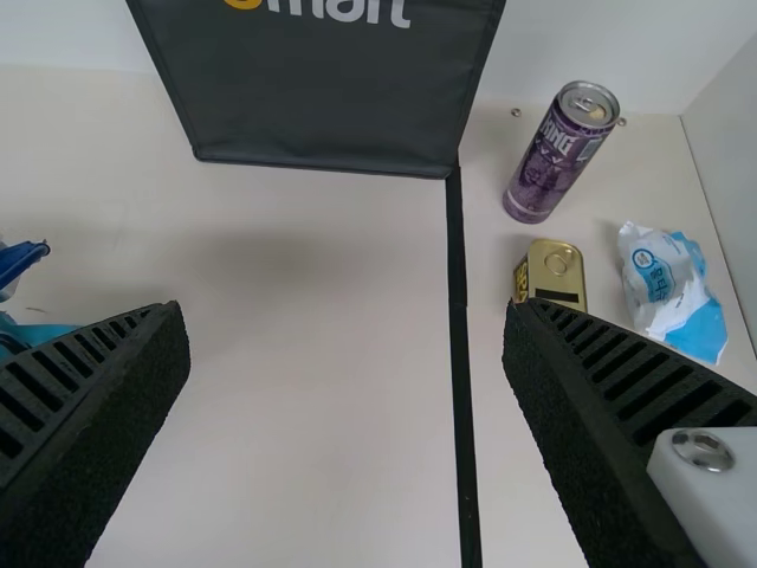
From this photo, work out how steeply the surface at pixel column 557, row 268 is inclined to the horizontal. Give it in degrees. around 1 deg
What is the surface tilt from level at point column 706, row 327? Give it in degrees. around 46 deg
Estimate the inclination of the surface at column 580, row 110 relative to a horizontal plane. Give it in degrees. around 3 deg
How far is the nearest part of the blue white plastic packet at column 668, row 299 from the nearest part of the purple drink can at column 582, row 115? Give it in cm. around 7.1 cm
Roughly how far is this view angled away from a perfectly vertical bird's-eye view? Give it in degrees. around 26 deg
